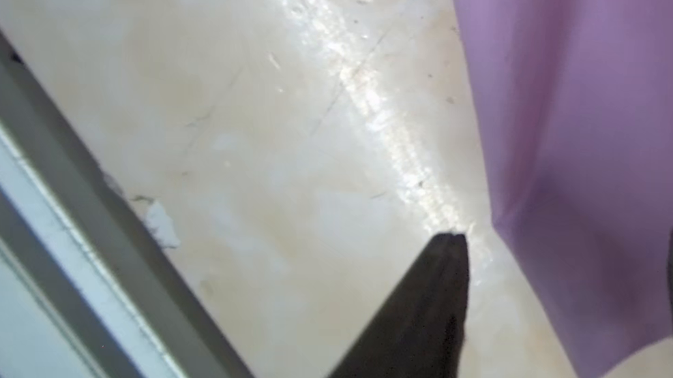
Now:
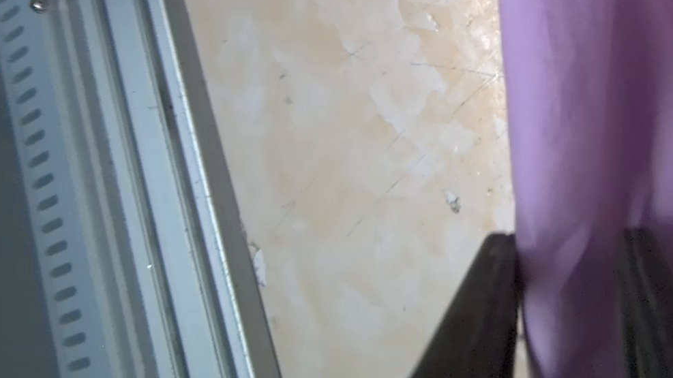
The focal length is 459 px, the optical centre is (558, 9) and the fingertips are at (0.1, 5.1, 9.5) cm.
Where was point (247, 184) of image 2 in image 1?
[107, 117]
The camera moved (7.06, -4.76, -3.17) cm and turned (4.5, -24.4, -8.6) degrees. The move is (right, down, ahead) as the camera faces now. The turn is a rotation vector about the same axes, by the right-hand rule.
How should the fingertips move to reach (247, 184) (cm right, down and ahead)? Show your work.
Same point in image 1: (107, 117)
Lens distortion: small
With the camera's turn undone = (107, 117) rotated by (-4.5, 24.4, 8.6) degrees = (377, 84)
Disparity in x = 377 - 247 = 130 px
Pixels from centre = 377 - 558 = -181 px
Depth = (focal length · move right - pixels from centre · move ahead) / disparity = (459 · 7.06 - (-181) · (-3.17)) / 130 = (3240.54 - 573.77) / 130 = 2666.77 / 130 = 20.5 cm
Right of the camera ≈ -13.9 cm
Down from the camera ≈ 7.3 cm
From the fingertips = (right, down, depth) - fingertips = (-13.9, 7.3, 20.5) - (0.1, 5.1, 9.5) = (-14.0, 2.2, 11.0) cm
Between the fingers? no
